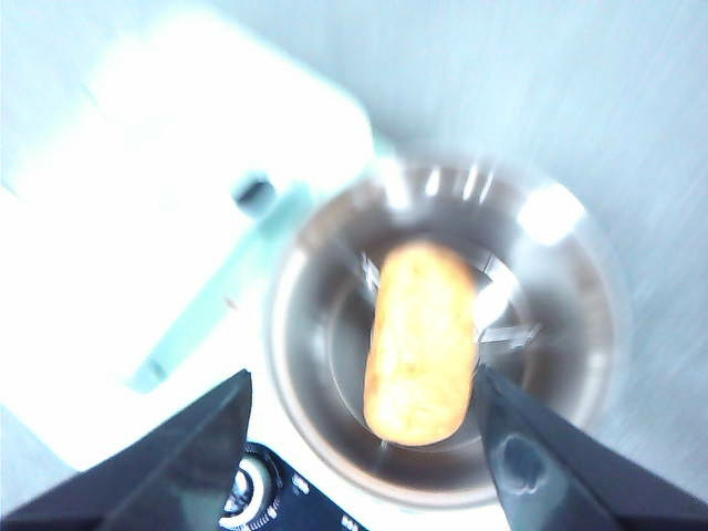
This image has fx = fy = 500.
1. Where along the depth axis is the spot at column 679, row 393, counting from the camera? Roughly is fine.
33 cm
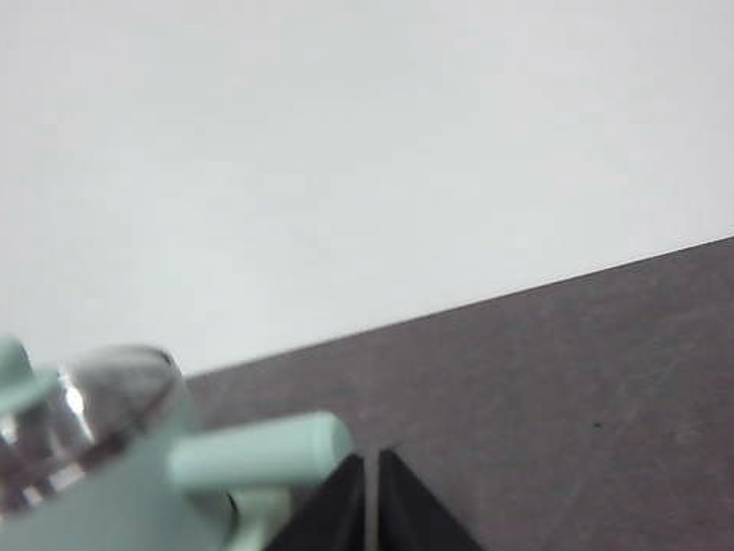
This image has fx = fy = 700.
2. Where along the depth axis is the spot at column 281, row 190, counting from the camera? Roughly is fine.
73 cm
